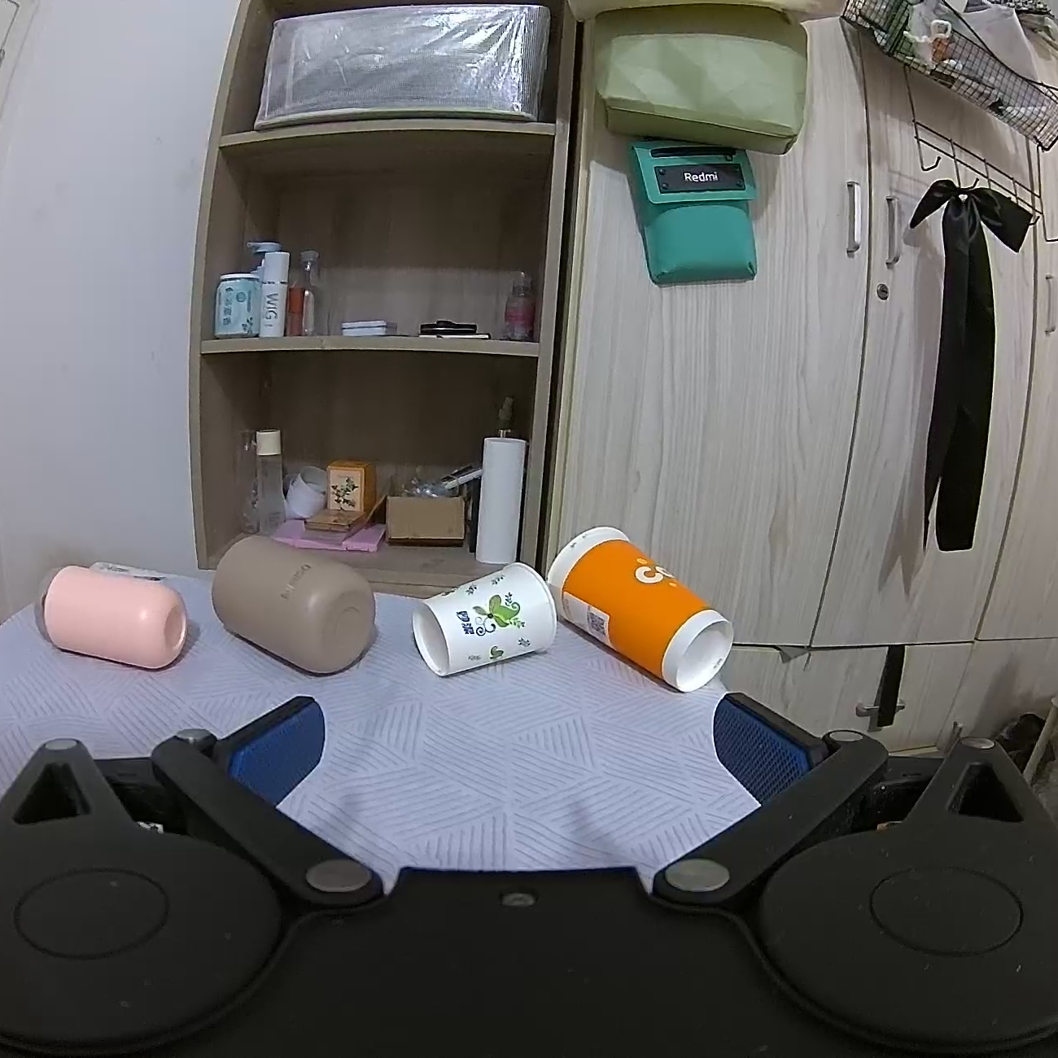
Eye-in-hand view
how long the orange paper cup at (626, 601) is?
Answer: Estimated 15.2 centimetres.
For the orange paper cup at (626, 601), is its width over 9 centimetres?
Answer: No
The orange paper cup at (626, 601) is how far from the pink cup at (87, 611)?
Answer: That's roughly 38.2 centimetres.
